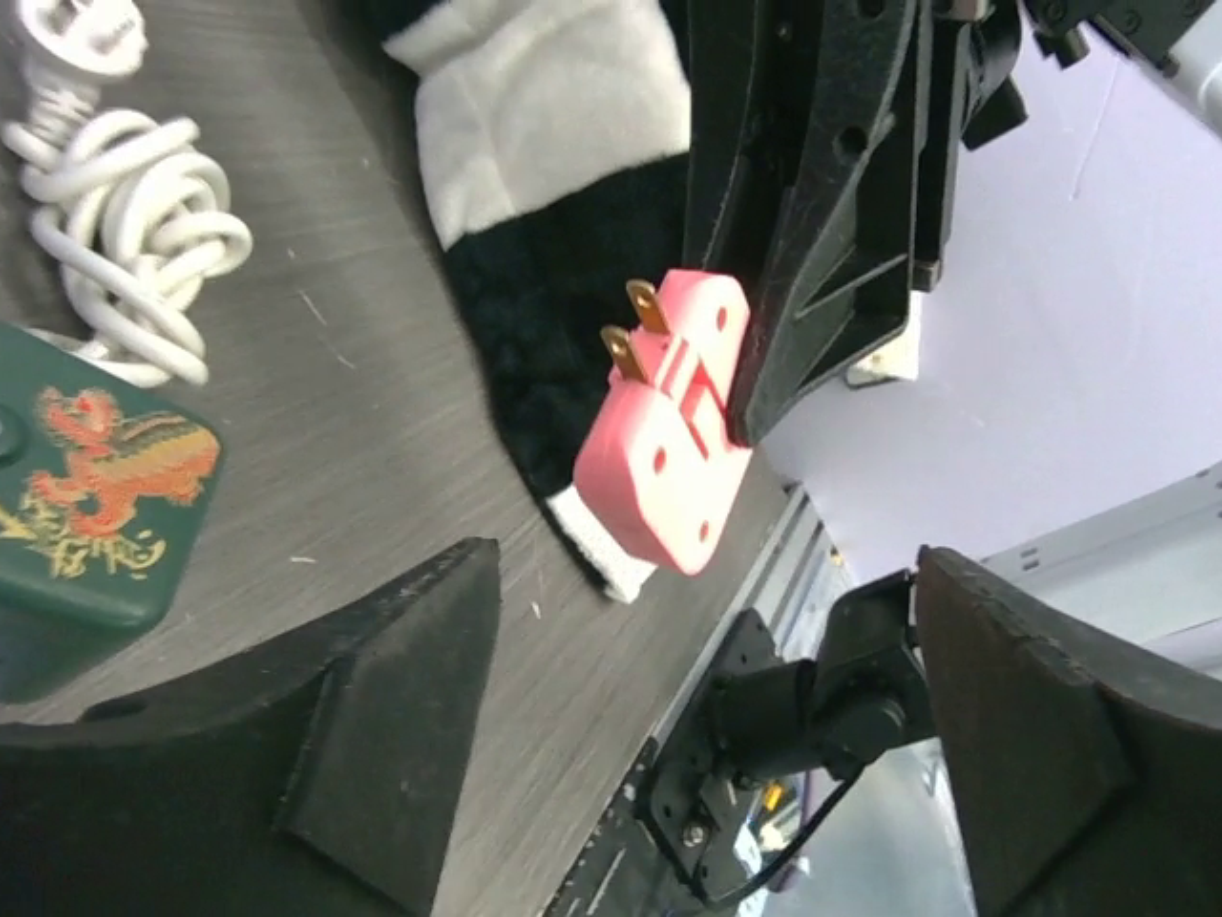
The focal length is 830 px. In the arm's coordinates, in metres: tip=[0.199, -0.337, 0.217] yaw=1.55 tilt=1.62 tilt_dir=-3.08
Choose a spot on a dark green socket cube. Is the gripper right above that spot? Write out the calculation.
Dark green socket cube: at (63, 467)
Spot straight below the gripper: (121, 813)
Error right in the image ≈ -0.074 m
Error up in the image ≈ 0.022 m
Image right, in the arm's axes = (cos(yaw), sin(yaw)) = (cos(1.55), sin(1.55)) = (0.021, 1.000)
Image up, in the arm's axes = (-sin(yaw), cos(yaw)) = (-1.000, 0.021)
Move = error right × image right + error up × image up = -0.074 × (0.021, 1.000) + 0.022 × (-1.000, 0.021) = (-0.024, -0.074) m
New position = tip + move = (0.199, -0.337) + (-0.024, -0.074) = (0.175, -0.411) m
Distance to move = √((-0.024)² + (-0.074)²) = 0.078 m
Lined up (within 0.02 m)? 0.078 ≥ 0.02, so no
